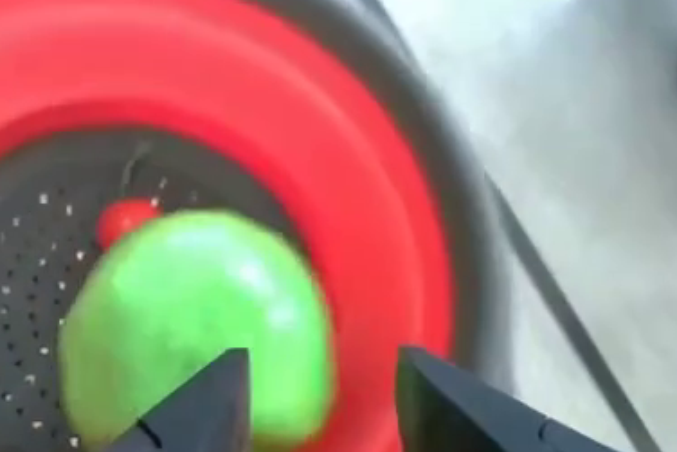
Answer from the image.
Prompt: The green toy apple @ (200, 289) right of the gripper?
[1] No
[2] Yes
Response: [1]

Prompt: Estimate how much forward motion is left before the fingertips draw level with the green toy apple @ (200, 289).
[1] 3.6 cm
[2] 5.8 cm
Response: [1]

